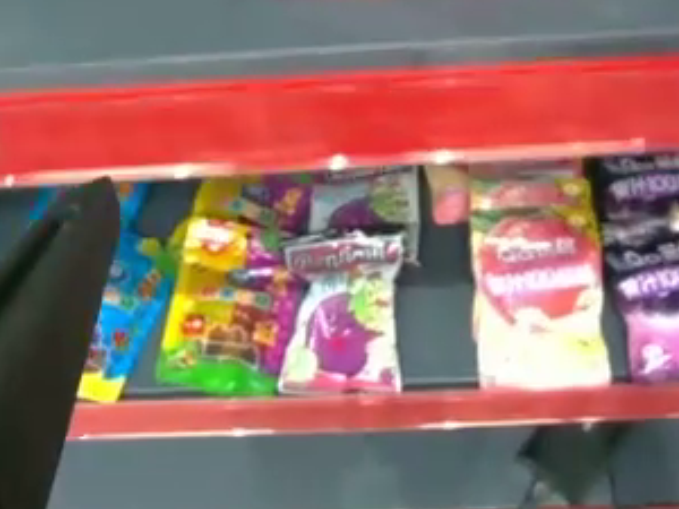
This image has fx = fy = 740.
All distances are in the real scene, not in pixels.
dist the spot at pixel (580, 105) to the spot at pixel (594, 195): 0.446 metres
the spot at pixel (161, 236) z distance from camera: 0.740 metres
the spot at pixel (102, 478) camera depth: 1.018 metres
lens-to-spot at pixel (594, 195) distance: 0.710 metres
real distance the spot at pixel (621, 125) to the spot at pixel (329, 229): 0.437 metres
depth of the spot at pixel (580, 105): 0.290 metres
